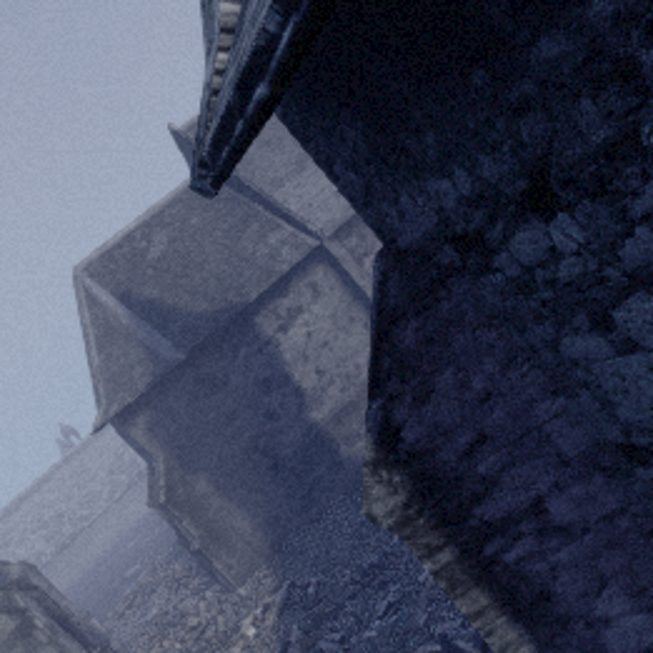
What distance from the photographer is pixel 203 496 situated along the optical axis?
26518 millimetres

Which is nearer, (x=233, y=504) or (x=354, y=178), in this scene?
(x=354, y=178)

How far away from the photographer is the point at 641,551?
484cm

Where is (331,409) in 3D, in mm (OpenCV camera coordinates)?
(230, 2885, 26567)

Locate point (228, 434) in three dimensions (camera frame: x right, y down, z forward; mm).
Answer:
(-3076, 3590, 25685)

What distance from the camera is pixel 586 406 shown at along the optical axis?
453 centimetres

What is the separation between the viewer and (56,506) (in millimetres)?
74067

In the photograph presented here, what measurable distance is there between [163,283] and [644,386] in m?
24.1

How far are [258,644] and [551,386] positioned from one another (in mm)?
16716

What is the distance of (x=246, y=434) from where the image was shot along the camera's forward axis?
25.5 metres

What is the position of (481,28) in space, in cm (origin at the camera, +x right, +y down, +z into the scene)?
(64, -118, 336)

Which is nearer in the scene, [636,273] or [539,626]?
[636,273]

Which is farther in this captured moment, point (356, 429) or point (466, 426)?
point (356, 429)

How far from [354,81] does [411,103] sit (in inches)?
15.3

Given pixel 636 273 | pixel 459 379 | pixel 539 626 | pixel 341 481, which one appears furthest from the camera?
pixel 341 481

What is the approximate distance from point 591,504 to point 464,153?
2.34m

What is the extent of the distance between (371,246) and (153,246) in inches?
295

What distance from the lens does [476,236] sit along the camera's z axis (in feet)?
14.0

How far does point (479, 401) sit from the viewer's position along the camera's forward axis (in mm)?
4778

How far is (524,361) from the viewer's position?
4.66m

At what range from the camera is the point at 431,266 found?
4.64m

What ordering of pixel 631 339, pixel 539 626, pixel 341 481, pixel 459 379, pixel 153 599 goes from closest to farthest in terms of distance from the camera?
1. pixel 631 339
2. pixel 459 379
3. pixel 539 626
4. pixel 341 481
5. pixel 153 599

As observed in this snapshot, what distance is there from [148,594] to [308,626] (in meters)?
22.8
